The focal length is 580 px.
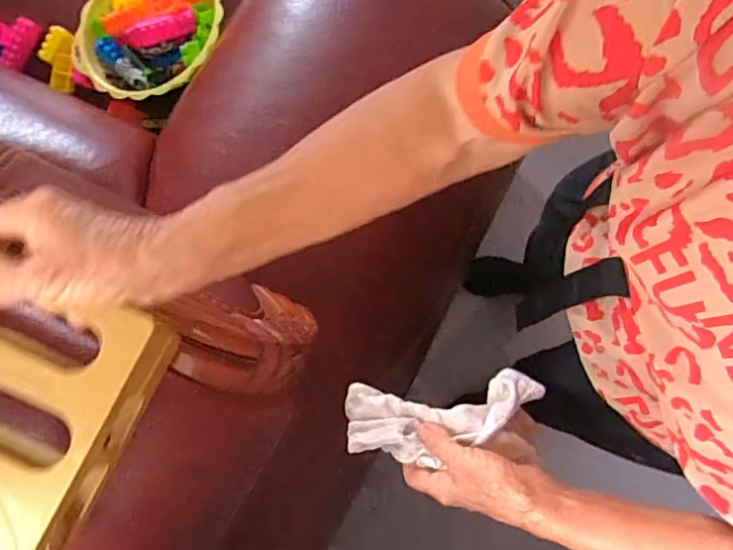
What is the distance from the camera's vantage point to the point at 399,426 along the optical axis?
50.1cm

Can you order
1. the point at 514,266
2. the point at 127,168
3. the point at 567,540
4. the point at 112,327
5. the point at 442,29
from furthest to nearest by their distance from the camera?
1. the point at 514,266
2. the point at 442,29
3. the point at 127,168
4. the point at 567,540
5. the point at 112,327

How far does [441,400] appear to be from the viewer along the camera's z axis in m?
1.25

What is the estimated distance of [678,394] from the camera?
345 mm

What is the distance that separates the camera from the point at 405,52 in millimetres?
824

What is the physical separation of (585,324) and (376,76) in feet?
1.65

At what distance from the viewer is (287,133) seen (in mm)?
807

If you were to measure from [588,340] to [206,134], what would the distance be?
0.55 meters

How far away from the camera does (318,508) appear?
81.6 cm

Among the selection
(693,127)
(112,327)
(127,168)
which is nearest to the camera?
(693,127)

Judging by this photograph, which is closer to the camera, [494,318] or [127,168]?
[127,168]

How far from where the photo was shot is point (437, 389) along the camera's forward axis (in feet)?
4.10

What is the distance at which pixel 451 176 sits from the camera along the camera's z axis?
35.6 centimetres

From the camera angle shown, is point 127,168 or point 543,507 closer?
point 543,507

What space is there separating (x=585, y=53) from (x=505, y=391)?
1.117ft

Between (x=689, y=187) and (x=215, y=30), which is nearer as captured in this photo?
(x=689, y=187)

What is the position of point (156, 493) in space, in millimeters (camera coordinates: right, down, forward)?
(-169, 175, 464)

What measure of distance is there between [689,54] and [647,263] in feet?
0.43

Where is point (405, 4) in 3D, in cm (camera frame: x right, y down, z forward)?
(5.4, -37.2, 80.0)

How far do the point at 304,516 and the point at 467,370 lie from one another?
0.56 meters

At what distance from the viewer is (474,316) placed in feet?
4.12

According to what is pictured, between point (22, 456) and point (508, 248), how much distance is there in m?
1.05

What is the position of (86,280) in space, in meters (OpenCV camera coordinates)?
(-0.147, 0.003, 0.303)
